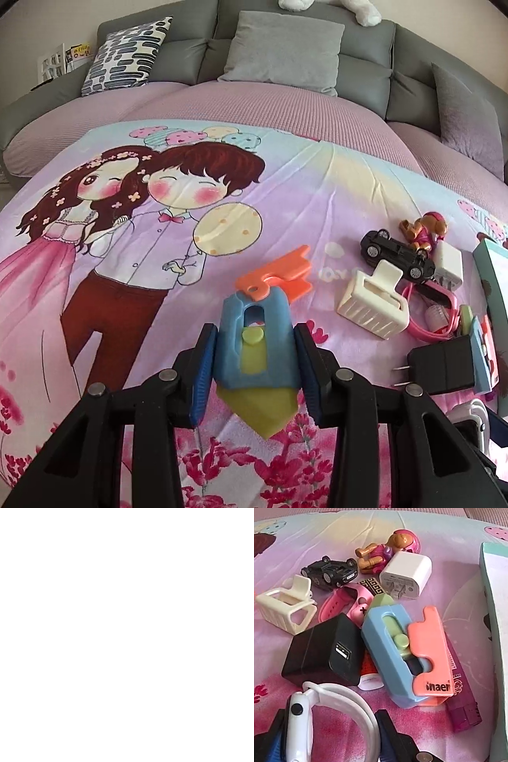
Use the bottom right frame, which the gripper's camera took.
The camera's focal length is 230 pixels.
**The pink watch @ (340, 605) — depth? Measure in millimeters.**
215 millimetres

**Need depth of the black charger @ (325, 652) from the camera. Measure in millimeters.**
130 millimetres

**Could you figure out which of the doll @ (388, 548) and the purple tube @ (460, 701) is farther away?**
the doll

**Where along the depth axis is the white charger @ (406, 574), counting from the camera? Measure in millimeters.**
209 millimetres

